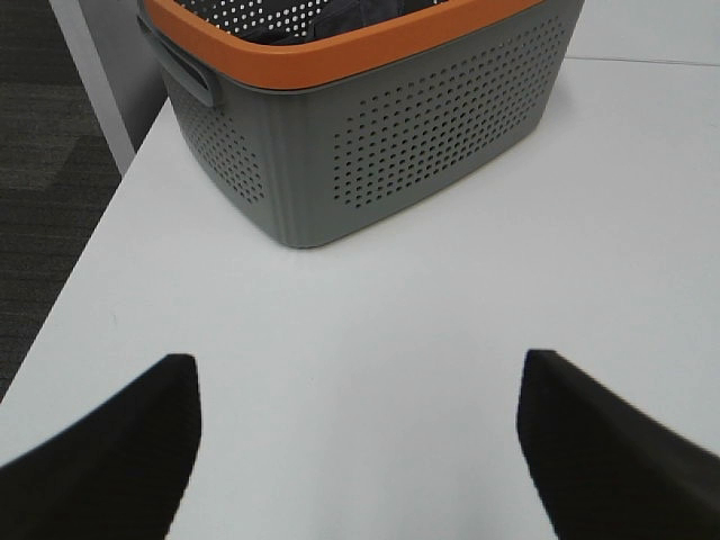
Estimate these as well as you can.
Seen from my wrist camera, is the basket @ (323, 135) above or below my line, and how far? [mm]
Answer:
Up: 8 millimetres.
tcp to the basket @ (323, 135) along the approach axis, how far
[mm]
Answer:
280 millimetres.
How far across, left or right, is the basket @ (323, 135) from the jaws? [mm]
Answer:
Left: 19 millimetres.
